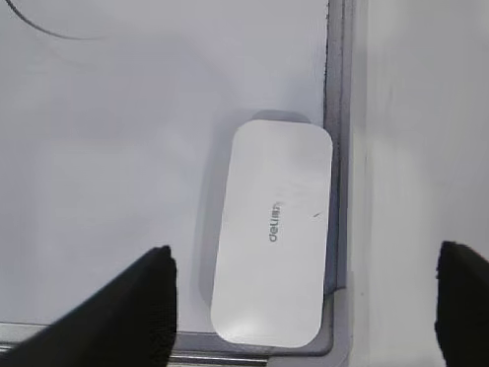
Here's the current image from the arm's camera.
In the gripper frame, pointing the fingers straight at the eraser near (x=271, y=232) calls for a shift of 0.02 metres to the left and 0.07 metres down.
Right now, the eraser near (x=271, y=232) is 0.16 metres from the gripper tips.
